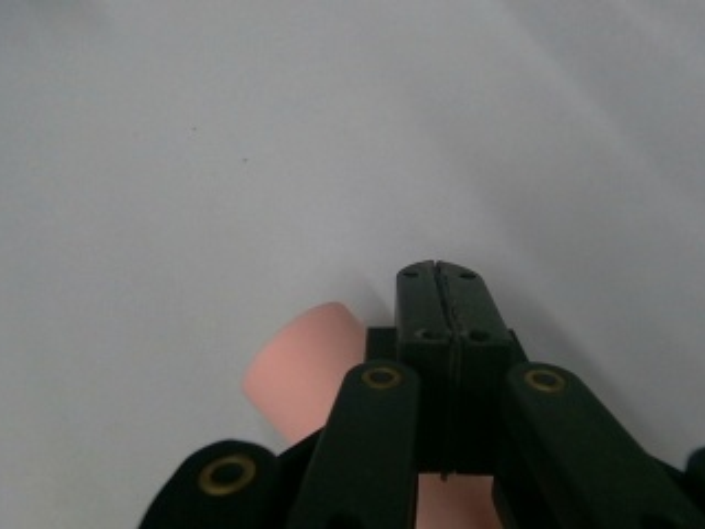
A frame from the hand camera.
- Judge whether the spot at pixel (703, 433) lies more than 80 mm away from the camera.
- yes
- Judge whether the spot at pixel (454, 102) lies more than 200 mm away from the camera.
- no
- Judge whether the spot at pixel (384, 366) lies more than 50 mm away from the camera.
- yes
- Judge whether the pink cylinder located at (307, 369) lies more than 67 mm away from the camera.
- yes
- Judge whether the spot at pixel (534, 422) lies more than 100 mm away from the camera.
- no
